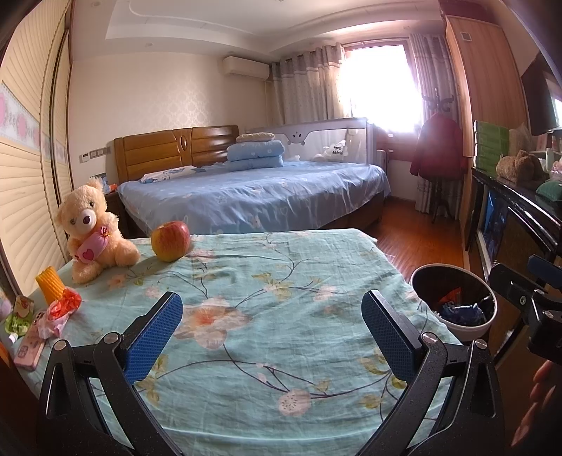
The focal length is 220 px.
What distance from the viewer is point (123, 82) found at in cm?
167.5

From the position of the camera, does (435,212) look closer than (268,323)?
No

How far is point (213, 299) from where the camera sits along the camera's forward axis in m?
0.314

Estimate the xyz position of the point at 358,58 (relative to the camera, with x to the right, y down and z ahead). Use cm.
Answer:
(119.8, -236.1, 207.7)

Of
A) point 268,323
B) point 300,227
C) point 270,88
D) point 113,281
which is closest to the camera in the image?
point 268,323

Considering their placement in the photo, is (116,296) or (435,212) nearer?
(116,296)

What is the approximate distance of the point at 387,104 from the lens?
6.891ft

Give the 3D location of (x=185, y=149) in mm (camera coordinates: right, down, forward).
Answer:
(-1071, -1017, 2455)

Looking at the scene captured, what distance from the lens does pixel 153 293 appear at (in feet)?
1.073

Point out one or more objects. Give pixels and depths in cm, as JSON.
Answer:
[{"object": "worktop", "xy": [267, 337], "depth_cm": 23.8}]

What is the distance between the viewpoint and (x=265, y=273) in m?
0.376

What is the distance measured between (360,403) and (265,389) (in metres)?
0.094

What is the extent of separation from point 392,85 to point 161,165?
9.907 ft

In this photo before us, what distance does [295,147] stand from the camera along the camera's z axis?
95.88 inches

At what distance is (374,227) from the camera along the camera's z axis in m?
1.749

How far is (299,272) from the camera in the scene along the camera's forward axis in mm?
369

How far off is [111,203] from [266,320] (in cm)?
216.3

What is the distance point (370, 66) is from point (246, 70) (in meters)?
1.825
